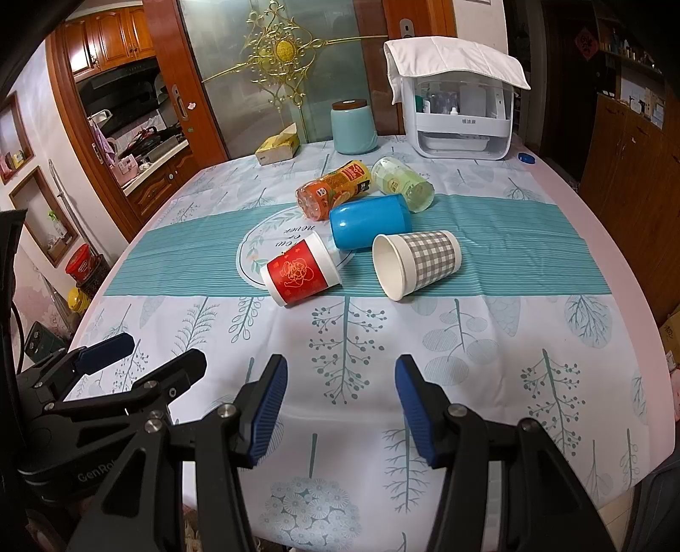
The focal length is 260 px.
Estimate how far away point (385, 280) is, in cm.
30.3
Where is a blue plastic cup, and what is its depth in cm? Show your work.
Pixel: (357, 221)
Opposite edges: (331, 228), (410, 215)
Span in pixels = sqrt((410 - 331)^2 + (228 - 215)^2) = 80 px
Real span: about 10.0 cm
Depth = focal length * real span / span in pixels = 260 * 10.0 / 80 = 32.5 cm
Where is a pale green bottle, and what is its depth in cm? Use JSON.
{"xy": [390, 175], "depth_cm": 37.8}
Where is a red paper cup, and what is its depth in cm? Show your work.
Pixel: (303, 271)
Opposite edges: (266, 288), (329, 255)
Span in pixels = sqrt((329 - 266)^2 + (288 - 255)^2) = 71 px
Real span: about 7.7 cm
Depth = focal length * real span / span in pixels = 260 * 7.7 / 71 = 28.2 cm
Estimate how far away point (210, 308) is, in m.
0.33
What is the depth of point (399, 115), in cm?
62.8
